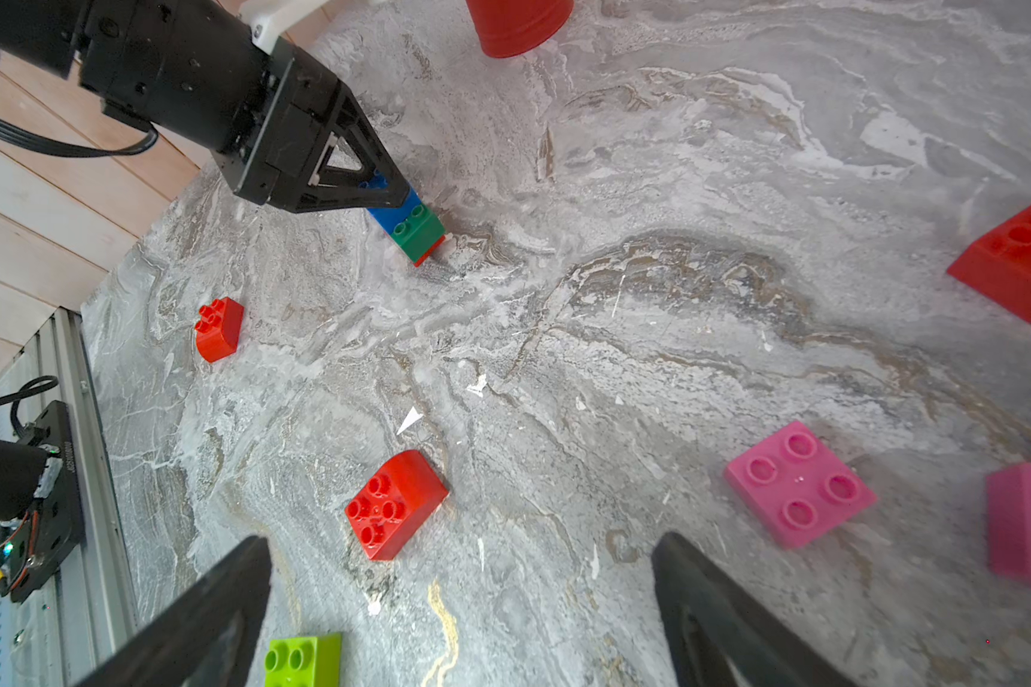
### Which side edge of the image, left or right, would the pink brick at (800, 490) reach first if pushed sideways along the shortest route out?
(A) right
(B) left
A

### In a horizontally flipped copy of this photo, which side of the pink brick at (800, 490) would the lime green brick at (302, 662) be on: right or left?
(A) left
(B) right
B

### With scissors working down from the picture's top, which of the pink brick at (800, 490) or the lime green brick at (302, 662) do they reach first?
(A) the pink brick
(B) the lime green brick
A

